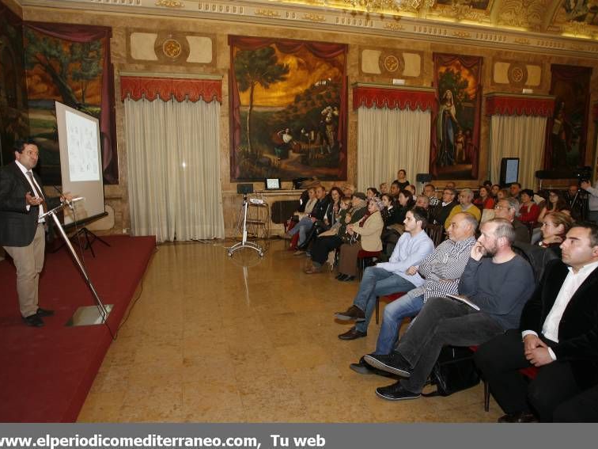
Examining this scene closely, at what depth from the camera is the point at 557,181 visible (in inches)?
508

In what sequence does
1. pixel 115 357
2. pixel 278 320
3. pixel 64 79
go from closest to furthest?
pixel 115 357 < pixel 278 320 < pixel 64 79

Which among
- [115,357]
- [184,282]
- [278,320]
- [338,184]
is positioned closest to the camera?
[115,357]

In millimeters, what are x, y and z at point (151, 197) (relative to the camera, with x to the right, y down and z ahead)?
(-3364, -613, 9608)

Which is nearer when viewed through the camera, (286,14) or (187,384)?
(187,384)

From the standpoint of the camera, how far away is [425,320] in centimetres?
306

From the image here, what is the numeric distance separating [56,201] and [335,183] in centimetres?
734

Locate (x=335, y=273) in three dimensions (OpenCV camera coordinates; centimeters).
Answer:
(59, 79, 675)

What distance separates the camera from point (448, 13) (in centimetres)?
1120

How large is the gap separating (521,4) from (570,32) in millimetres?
2020

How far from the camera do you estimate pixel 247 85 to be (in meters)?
9.97

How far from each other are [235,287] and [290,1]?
7.34 meters

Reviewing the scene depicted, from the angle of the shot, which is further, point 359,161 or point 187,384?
point 359,161

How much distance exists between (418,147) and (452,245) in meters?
8.38

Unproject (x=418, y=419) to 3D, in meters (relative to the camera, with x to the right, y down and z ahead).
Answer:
(0.83, 1.34, 2.90)

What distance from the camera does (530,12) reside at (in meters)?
11.8

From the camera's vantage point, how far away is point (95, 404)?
3.05 m

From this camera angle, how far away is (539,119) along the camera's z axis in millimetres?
12354

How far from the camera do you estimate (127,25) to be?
9.16m

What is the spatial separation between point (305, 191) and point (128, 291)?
497cm

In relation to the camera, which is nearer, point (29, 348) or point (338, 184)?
point (29, 348)

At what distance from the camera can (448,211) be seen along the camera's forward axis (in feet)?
23.7

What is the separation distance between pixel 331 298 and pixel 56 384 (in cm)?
336
